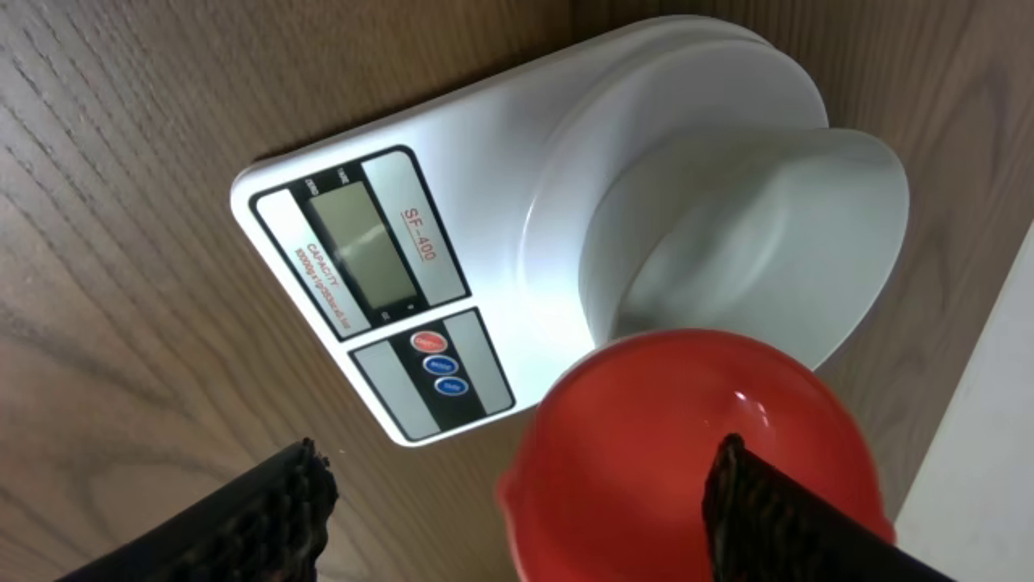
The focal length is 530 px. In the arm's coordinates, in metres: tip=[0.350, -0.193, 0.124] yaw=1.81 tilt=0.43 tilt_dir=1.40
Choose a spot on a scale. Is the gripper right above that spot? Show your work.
Scale: pixel (626, 193)
Going straight down, the gripper lands at: (391, 210)
Error right in the image ≈ 0.072 m
Error up in the image ≈ 0.008 m
Image right, in the arm's axes = (cos(yaw), sin(yaw)) = (cos(1.81), sin(1.81)) = (-0.237, 0.972)
Image up, in the arm's axes = (-sin(yaw), cos(yaw)) = (-0.972, -0.237)
Move = error right · image right + error up · image up = 0.072 · (-0.237, 0.972) + 0.008 · (-0.972, -0.237) = (-0.025, 0.068) m
Goal = tip + move = (0.350, -0.193) + (-0.025, 0.068) = (0.325, -0.125) m
Length of the move = √((-0.025)² + 0.068²) = 0.072 m
Lined up (within 0.02 m)? 0.072 ≥ 0.02, so no
